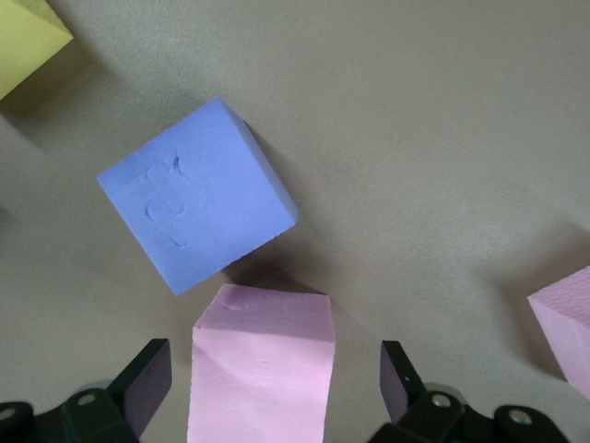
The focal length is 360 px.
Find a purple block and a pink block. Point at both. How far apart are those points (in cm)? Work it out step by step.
Purple block: pixel (199, 196), depth ≈ 14.2 cm
Pink block: pixel (265, 343), depth ≈ 14.9 cm
Gap in the image plane ≈ 6.6 cm
Depth gap = 14.9 - 14.2 = 0.7 cm
Distance = √(gap in the image plane² + depth gap²) = √(6.6² + 0.7²) = 6.6 cm
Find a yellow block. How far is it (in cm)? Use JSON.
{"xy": [33, 32], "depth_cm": 17.5}
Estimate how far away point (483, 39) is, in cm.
19.0
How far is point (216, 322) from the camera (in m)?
0.156
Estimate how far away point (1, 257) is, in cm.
21.2
